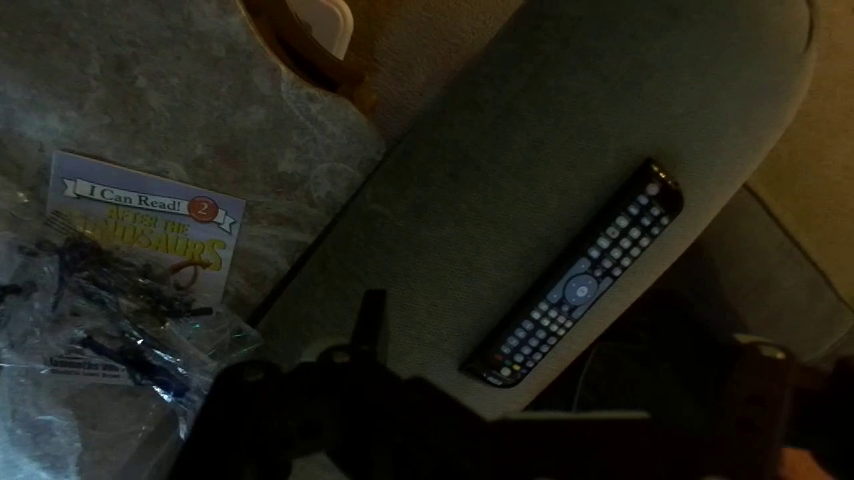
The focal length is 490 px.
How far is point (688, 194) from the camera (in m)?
0.376
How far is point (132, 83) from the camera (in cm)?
40.6
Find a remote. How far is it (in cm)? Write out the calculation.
Location: (575, 284)
Endpoints: (485, 380), (671, 177)
Size in pixels = sqrt((671 - 485)^2 + (380 - 177)^2) = 275 px
Actual size: about 20.2 cm
Depth = focal length * actual size / size in pixels = 490 * 20.2 / 275 = 36.0 cm
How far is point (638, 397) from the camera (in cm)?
47.2
